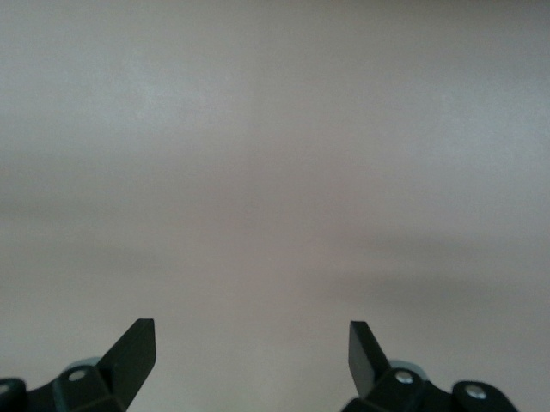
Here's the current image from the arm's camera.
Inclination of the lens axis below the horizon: 80 degrees
